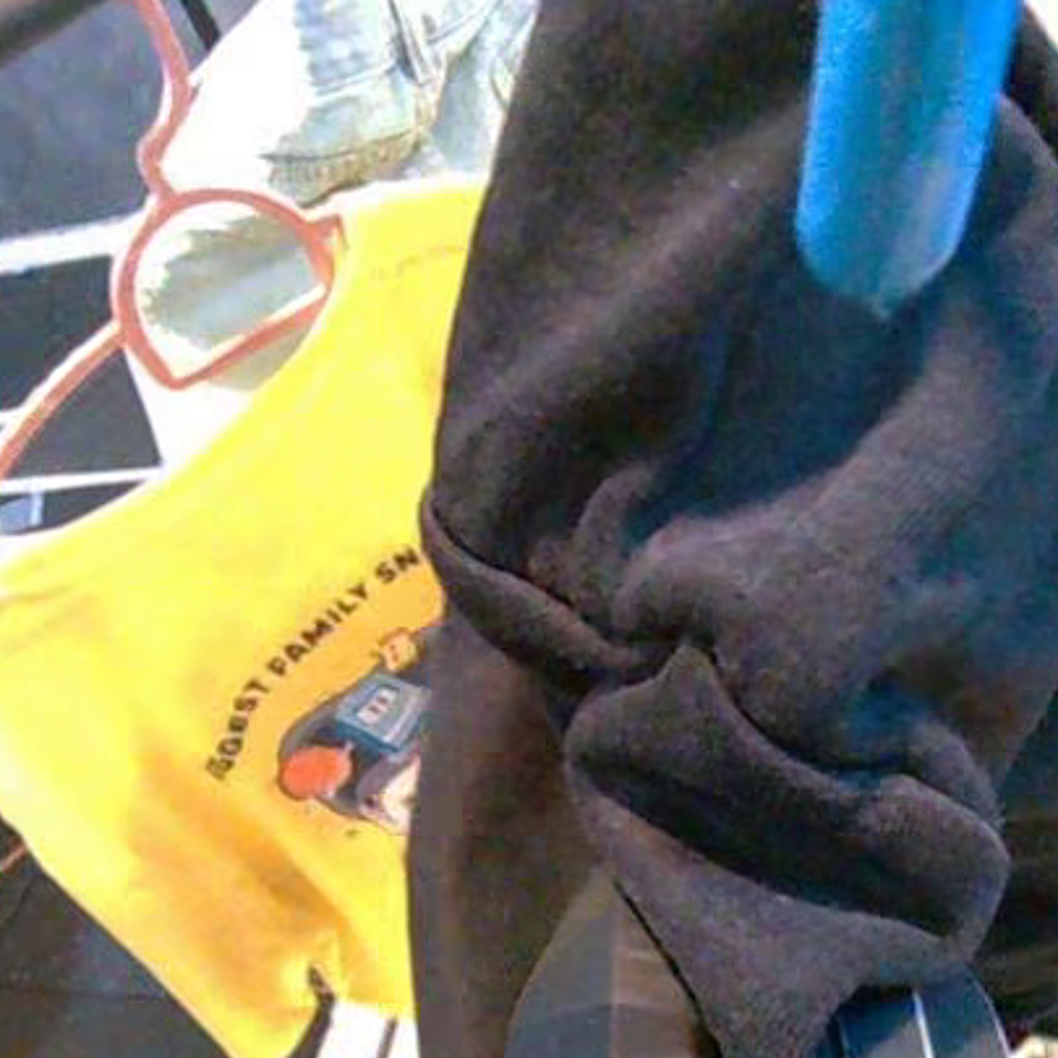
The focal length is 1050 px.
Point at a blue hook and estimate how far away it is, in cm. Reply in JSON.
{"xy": [907, 129], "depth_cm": 6.4}
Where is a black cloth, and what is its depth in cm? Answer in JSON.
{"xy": [842, 654], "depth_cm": 7.1}
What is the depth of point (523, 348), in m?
0.091
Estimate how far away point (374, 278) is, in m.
0.426
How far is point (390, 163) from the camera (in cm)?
50.7
